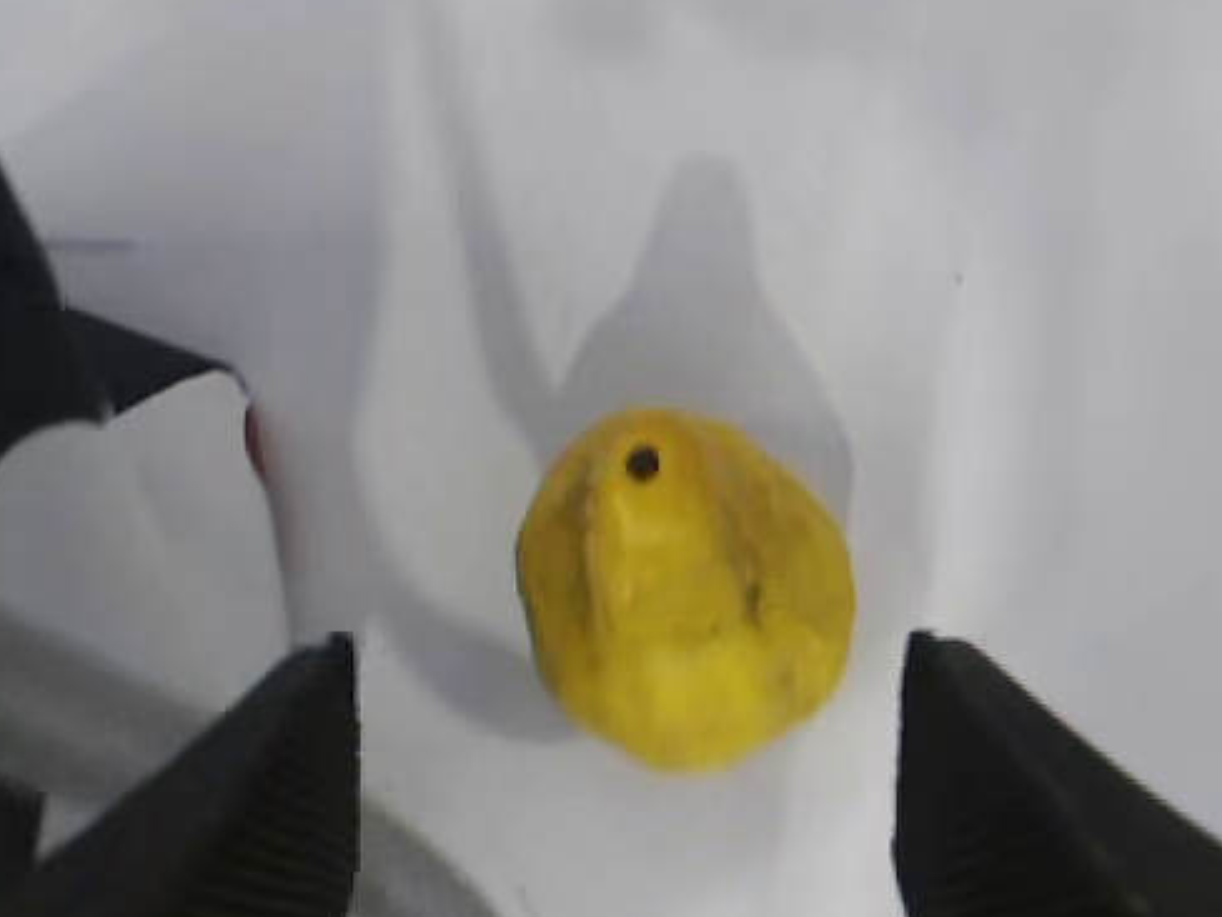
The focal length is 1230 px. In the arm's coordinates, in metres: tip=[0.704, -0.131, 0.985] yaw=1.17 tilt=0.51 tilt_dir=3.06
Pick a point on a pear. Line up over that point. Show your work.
Pear: at (682, 582)
Where the gripper would land: (706, 635)
Gap right in the image ≈ -0.003 m
Gap up in the image ≈ 0.010 m
Image right, in the arm's axes = (cos(yaw), sin(yaw)) = (cos(1.17), sin(1.17)) = (0.390, 0.921)
Image up, in the arm's axes = (-sin(yaw), cos(yaw)) = (-0.921, 0.390)
Move = gap right × image right + gap up × image up = -0.003 × (0.390, 0.921) + 0.010 × (-0.921, 0.390) = (-0.010, 0.001) m
New position = tip + move = (0.704, -0.131) + (-0.010, 0.001) = (0.694, -0.130) m
Distance to move = √((-0.010)² + 0.001²) = 0.010 m
Already lined up (within 0.02 m)? 0.010 < 0.02, so yes
